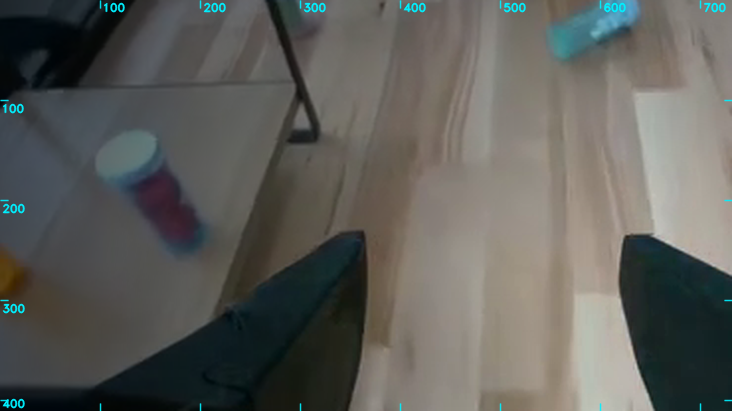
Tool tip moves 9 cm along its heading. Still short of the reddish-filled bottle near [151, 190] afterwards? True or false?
true
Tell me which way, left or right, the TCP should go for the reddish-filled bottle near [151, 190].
left
